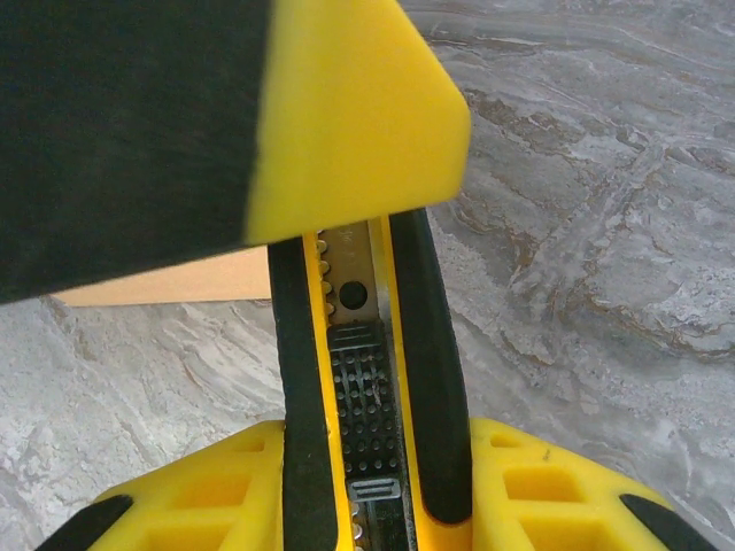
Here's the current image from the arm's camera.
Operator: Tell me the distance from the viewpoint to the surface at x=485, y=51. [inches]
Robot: Depth: 17.8 in.
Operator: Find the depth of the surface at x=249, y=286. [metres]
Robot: About 0.332 m from the camera.
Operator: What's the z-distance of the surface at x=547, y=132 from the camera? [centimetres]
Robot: It's 39.8 cm away.
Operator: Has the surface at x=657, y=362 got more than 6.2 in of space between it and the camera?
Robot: Yes
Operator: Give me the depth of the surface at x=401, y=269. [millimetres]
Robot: Roughly 84 mm from the viewpoint.
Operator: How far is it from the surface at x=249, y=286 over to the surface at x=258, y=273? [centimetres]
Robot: I'd say 2.5 cm.
